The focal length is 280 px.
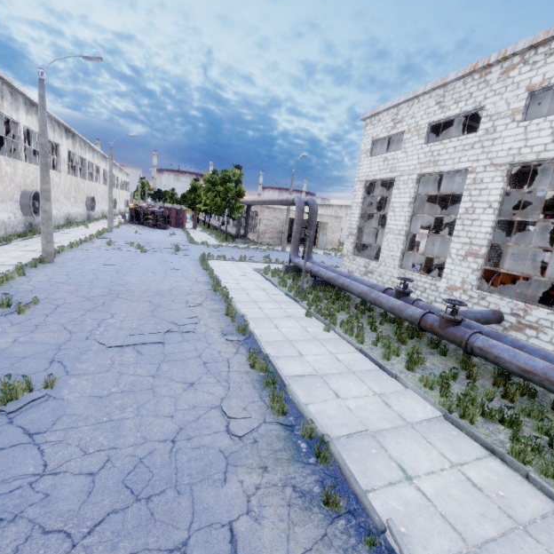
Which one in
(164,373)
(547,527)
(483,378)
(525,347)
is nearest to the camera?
(547,527)

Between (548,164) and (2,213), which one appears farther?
(2,213)

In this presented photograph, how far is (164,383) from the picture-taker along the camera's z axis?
6074 millimetres

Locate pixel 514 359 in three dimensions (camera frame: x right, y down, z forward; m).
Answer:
(5.73, 1.98, 6.85)

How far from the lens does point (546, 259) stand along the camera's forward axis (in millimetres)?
53508

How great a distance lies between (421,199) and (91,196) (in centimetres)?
3913

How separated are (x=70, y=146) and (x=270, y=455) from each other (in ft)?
124

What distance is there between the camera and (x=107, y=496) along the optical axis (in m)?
3.66

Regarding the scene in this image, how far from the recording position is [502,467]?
4967 mm

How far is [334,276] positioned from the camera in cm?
1437

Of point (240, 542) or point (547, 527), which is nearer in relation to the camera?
point (240, 542)

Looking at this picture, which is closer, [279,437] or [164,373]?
[279,437]

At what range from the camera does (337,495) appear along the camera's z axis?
3.81 m

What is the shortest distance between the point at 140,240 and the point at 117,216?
36028 millimetres

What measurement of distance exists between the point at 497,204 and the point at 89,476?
48.7ft

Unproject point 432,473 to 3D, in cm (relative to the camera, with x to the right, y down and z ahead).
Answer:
(255, 321, 465)

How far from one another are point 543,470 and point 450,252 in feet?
33.2

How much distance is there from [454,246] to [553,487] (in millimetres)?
10402

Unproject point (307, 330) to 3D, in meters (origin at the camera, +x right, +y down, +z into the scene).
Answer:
(1.08, 1.90, 10.04)

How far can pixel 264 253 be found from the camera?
29118 mm

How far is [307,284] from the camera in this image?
17.4 m

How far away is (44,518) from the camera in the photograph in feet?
10.9

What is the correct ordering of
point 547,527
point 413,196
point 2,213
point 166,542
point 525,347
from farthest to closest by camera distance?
point 2,213
point 413,196
point 525,347
point 547,527
point 166,542
